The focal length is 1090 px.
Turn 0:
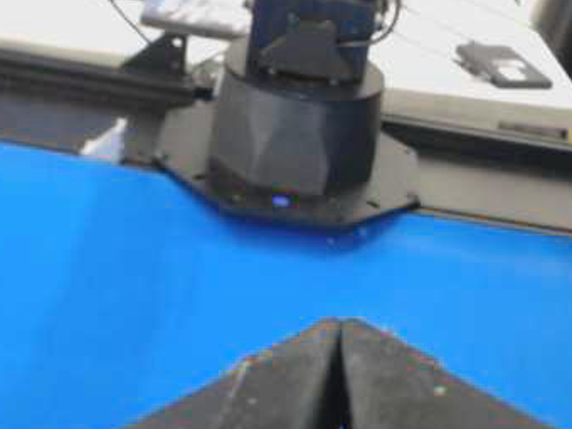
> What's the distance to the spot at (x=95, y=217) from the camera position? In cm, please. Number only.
75.1
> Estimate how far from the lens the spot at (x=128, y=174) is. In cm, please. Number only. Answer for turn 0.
81.3
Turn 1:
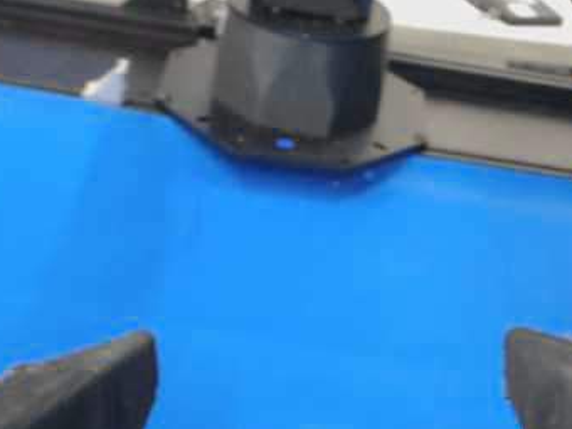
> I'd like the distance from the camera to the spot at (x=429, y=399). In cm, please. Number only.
59.6
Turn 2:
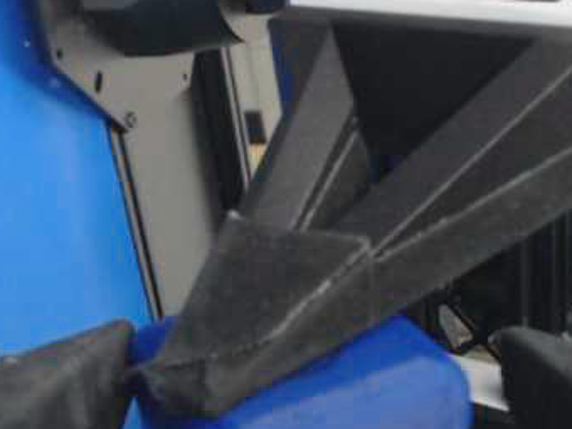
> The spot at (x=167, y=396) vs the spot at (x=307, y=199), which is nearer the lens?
spot at (x=167, y=396)
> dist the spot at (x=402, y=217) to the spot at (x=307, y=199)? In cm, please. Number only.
2.0
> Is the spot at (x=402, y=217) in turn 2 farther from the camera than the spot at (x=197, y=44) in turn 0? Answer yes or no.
no
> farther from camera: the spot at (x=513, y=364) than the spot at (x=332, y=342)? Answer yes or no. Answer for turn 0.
yes
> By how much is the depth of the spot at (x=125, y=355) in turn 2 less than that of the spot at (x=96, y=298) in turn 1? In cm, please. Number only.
47.6
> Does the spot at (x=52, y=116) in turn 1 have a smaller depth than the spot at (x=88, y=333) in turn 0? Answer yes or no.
no
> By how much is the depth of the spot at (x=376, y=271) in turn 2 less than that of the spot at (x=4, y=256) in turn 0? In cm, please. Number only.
54.1
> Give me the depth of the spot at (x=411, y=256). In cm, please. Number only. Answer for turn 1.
71.0
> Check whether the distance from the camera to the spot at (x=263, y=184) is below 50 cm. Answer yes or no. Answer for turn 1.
no
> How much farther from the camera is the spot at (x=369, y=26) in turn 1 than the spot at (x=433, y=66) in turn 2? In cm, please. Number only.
60.5
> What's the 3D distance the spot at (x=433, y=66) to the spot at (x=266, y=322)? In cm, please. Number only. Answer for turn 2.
6.3
